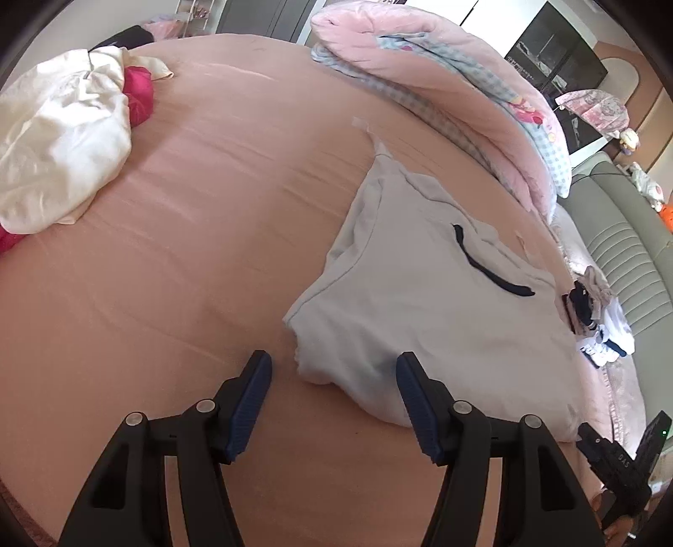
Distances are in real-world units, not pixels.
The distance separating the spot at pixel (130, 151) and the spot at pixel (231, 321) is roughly 0.178 meters.
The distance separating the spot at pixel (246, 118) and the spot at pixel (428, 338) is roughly 0.282 meters.
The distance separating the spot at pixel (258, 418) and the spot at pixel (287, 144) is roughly 0.235 meters.
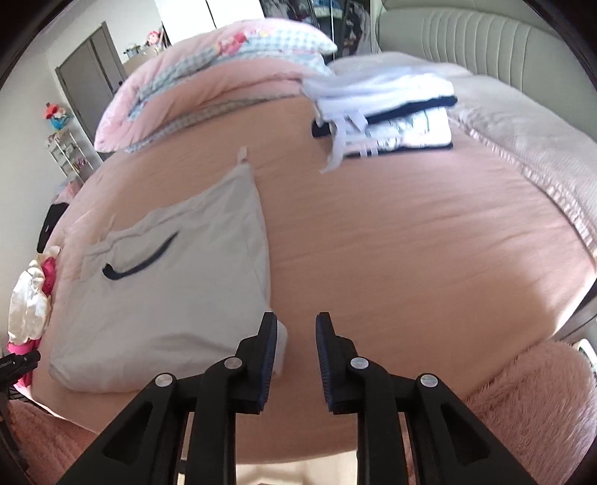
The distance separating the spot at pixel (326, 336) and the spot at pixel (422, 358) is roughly 0.091 meters.
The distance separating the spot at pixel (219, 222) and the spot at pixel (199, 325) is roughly 0.128 meters.
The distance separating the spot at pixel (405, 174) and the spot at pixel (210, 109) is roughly 0.733 meters.
